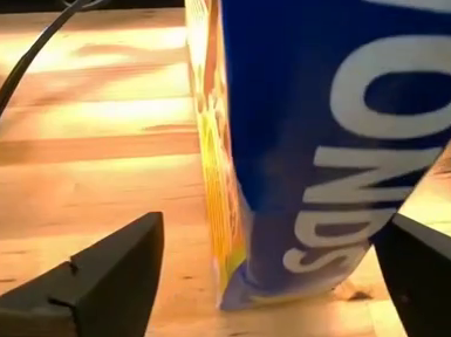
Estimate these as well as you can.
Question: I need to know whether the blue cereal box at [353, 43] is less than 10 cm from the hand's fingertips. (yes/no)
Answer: yes

